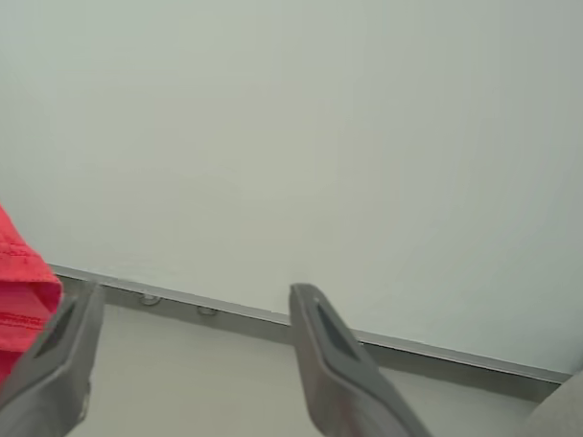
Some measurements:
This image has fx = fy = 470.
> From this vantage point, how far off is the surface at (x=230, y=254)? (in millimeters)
695
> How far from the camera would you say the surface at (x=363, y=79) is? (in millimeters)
567
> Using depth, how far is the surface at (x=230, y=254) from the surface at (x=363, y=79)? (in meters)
0.294
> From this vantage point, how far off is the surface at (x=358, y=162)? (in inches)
24.1
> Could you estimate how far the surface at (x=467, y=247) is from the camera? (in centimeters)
64.2
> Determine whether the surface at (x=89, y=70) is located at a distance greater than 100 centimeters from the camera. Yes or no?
No.
